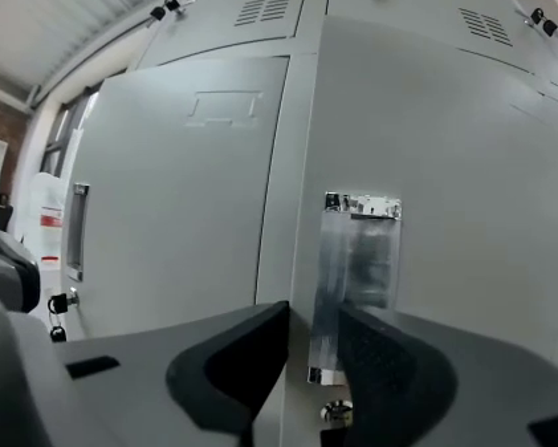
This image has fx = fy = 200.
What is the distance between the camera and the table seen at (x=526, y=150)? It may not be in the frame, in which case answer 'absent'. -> absent
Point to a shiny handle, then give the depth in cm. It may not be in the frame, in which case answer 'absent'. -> (x=357, y=287), 10.8 cm
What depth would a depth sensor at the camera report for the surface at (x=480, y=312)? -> 9.0 cm.
